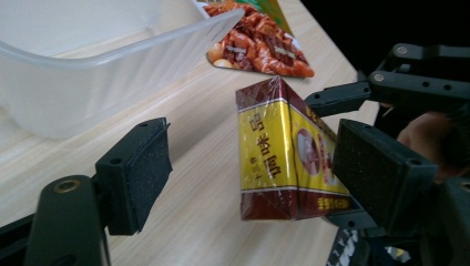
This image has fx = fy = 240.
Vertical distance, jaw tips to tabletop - 0.089 metres
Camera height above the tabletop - 0.168 metres
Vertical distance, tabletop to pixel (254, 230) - 0.000 metres
